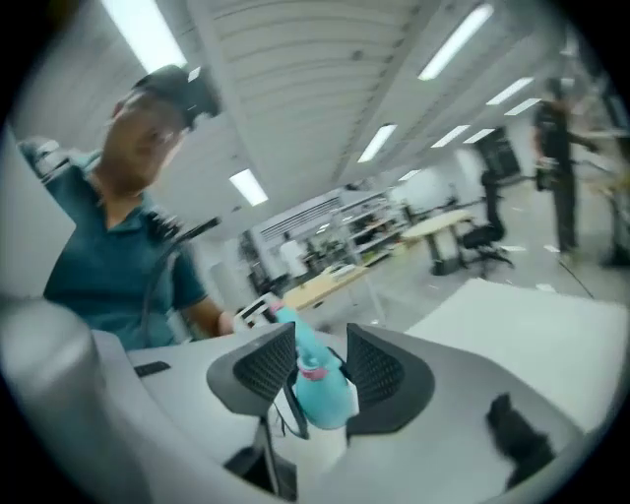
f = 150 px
When the spot at (384, 297) and the spot at (217, 207) are compared by camera distance, the farther is the spot at (217, 207).
When the spot at (361, 300) and the spot at (242, 124) are compared by camera distance, the farther is the spot at (361, 300).
When the spot at (230, 276) and the spot at (322, 132) are compared by camera distance, the farther is the spot at (230, 276).
As the crow flies, the spot at (230, 276) to the spot at (384, 297) is 306cm.
The spot at (341, 133) and the spot at (217, 207) sit about 285cm from each other.
